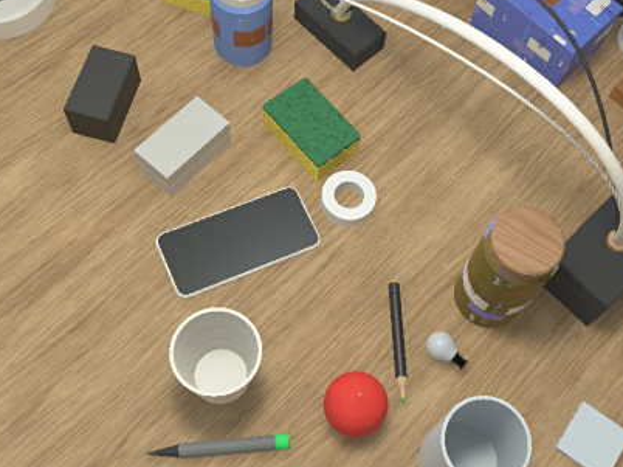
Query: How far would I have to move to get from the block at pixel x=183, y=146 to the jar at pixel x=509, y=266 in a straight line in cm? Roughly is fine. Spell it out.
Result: thirty-six centimetres
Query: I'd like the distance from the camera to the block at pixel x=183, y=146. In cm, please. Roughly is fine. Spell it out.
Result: eighty-five centimetres
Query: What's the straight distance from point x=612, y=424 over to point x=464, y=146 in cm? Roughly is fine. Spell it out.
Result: thirty-four centimetres
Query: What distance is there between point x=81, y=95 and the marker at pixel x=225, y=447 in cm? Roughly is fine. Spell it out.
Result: thirty-nine centimetres
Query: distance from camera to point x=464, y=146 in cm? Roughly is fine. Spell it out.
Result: ninety-two centimetres
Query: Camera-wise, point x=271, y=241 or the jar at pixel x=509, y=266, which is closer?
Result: the jar at pixel x=509, y=266
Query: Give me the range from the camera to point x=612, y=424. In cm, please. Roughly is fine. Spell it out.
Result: seventy-nine centimetres
